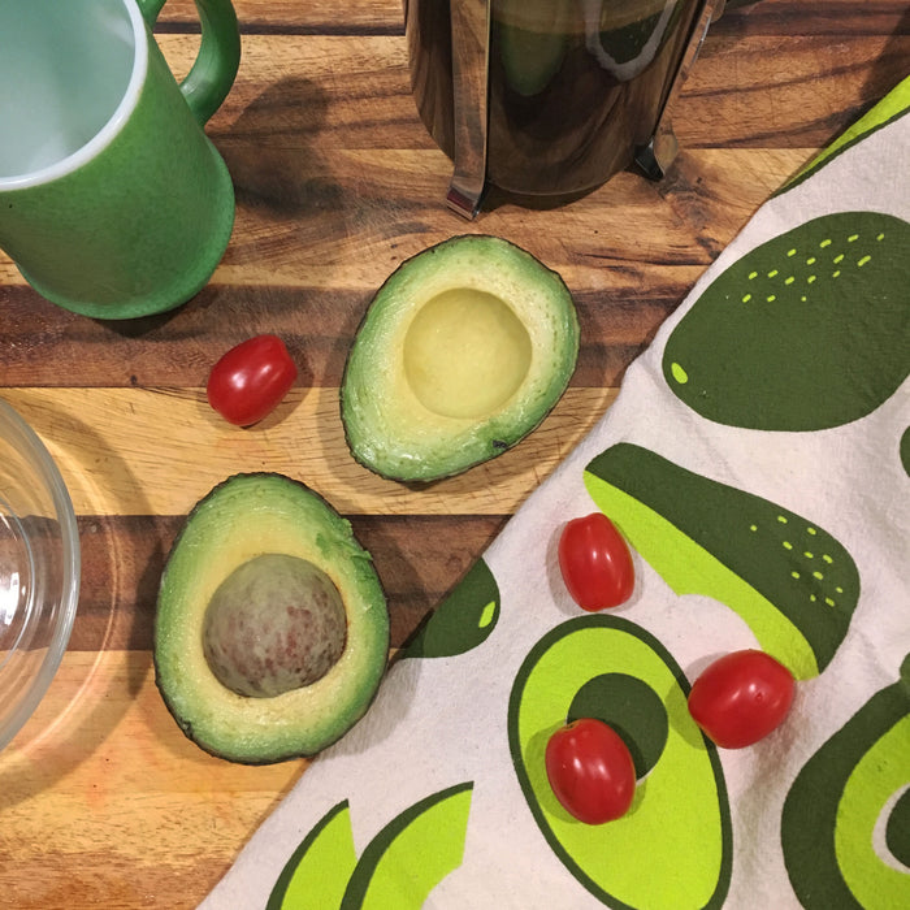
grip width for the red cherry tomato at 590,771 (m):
0.03
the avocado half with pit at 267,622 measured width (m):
0.07
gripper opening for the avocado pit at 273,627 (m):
0.04
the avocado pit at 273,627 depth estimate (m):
0.42
